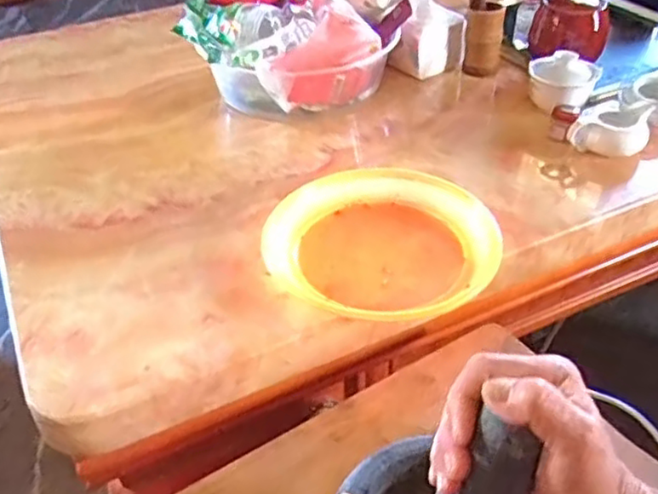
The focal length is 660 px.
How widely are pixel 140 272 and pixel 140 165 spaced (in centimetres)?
20.2

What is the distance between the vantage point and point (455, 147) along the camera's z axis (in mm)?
815

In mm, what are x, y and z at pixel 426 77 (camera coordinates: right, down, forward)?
(143, -247, 969)

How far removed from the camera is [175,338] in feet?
1.91

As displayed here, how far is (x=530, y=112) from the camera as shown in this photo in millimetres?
903

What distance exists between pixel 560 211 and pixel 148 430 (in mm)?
476

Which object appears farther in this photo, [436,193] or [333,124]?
[333,124]

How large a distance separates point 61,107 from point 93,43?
21.5 cm

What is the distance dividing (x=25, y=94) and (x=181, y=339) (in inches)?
23.03

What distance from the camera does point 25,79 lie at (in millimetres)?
994

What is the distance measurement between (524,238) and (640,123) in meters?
0.24

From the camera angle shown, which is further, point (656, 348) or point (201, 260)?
point (656, 348)

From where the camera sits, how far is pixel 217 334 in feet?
1.92

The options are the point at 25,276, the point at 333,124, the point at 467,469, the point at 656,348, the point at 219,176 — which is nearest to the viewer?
the point at 467,469

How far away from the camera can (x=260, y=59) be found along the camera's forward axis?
2.641 feet

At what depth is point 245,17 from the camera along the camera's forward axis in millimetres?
786

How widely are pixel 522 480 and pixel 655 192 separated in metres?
0.52

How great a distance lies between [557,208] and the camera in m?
0.72

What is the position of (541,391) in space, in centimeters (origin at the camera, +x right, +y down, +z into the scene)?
(10.1, 6.8, 31.5)

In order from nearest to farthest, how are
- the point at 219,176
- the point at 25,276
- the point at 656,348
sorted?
the point at 25,276, the point at 219,176, the point at 656,348

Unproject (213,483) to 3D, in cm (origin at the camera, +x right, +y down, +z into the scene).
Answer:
(-9.3, 18.9, 52.7)

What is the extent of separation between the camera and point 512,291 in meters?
0.72

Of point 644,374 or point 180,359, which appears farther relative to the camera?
point 644,374
